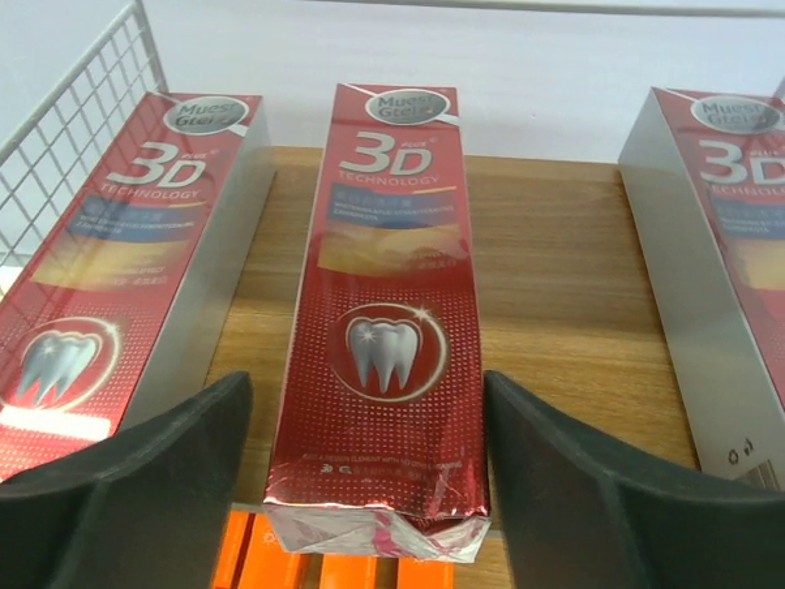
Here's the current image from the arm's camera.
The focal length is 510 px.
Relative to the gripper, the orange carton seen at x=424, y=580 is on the right.
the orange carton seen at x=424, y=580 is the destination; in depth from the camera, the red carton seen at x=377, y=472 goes farther
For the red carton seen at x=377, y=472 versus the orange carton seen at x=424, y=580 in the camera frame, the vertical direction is up.
